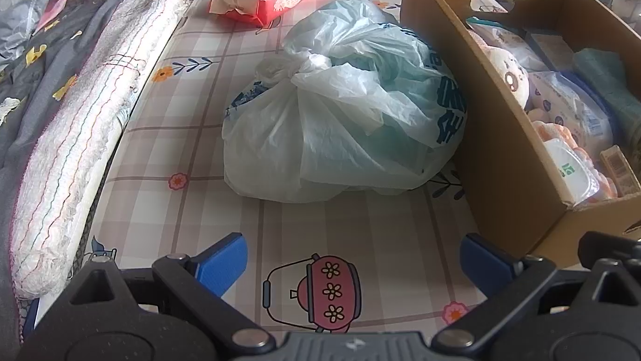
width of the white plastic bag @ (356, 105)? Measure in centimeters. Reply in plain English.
Width-wise, the white plastic bag @ (356, 105) comes in at 17.5 cm.

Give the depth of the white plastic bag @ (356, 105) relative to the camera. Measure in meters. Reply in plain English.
Seen from the camera, the white plastic bag @ (356, 105) lies at a depth of 0.245 m.

